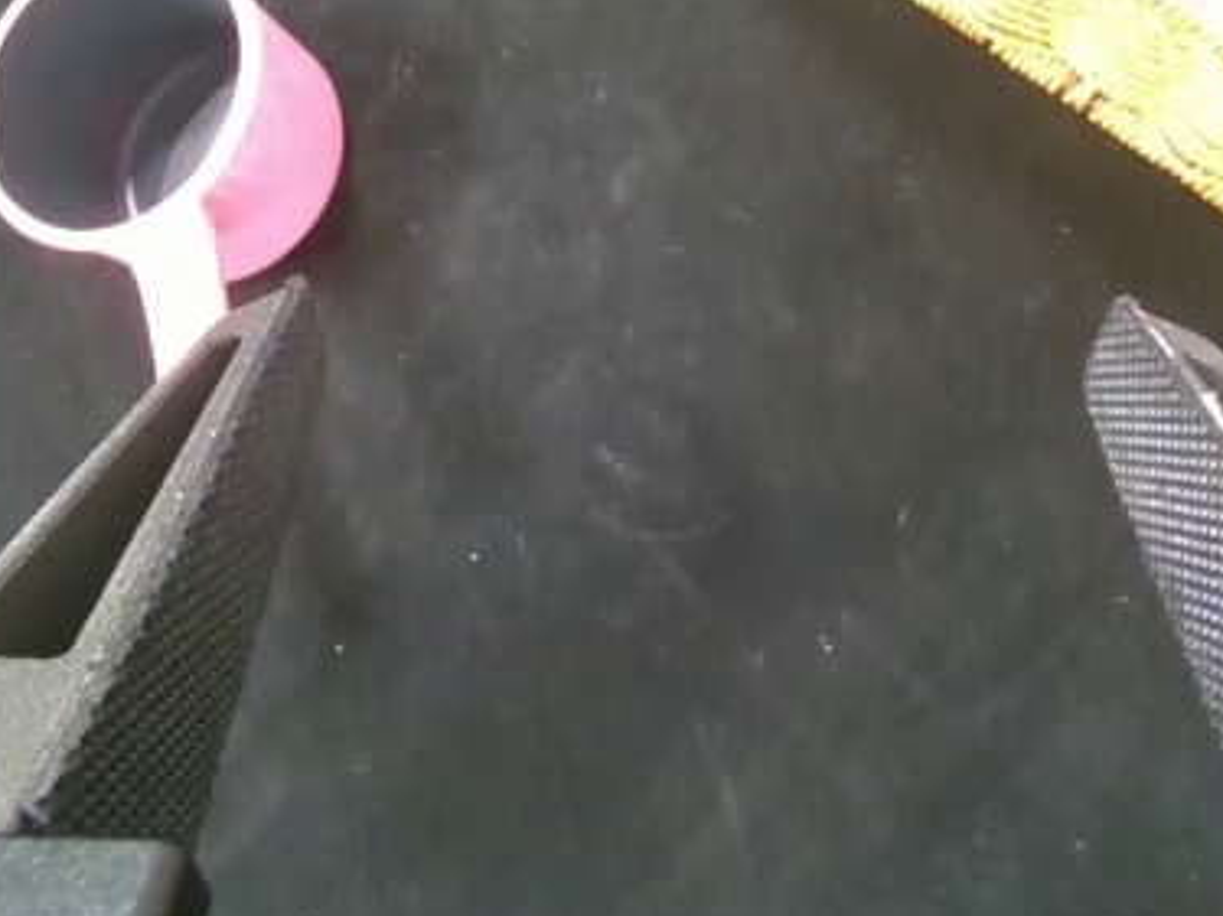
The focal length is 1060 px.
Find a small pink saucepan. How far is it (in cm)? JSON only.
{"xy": [151, 115], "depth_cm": 33.9}
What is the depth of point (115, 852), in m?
0.066
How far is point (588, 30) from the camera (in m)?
0.302
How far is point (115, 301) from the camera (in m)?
0.327
